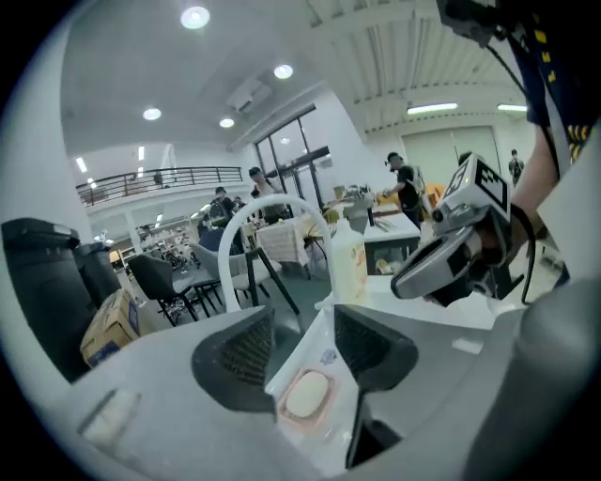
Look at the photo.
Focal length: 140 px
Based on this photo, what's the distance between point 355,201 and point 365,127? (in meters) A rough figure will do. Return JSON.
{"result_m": 2.2}
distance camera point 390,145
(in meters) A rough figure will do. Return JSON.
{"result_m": 3.4}
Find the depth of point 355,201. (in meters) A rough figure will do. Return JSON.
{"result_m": 4.1}
